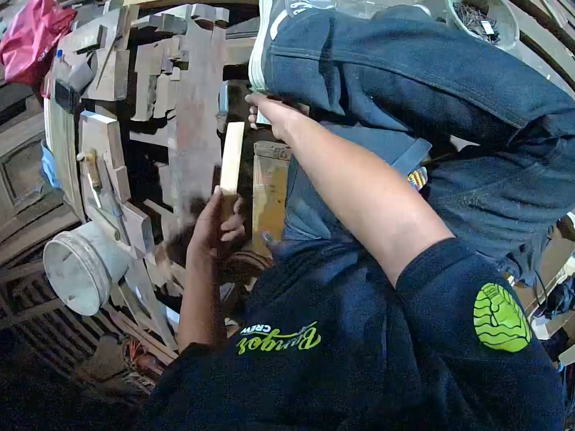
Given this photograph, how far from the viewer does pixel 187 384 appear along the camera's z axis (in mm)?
275

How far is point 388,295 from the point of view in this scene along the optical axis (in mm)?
208

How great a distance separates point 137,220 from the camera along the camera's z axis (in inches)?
19.61

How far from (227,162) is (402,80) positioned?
0.30 m

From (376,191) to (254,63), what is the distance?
251 millimetres

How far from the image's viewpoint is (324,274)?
0.851ft

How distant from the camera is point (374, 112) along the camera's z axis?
265 millimetres

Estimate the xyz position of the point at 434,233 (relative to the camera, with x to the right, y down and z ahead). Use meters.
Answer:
(0.136, 0.015, 0.189)

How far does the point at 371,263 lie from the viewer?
0.805 feet

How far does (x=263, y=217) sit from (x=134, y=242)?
1.196ft

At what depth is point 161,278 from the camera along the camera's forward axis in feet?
2.85

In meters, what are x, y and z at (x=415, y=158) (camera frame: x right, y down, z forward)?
(0.172, -0.077, 0.278)

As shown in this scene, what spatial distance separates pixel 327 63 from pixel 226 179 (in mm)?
250

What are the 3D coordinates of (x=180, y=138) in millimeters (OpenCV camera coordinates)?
(-317, -232, 630)

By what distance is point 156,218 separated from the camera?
2.501 ft

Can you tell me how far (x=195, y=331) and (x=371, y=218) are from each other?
1.166ft

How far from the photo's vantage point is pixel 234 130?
1.239 feet
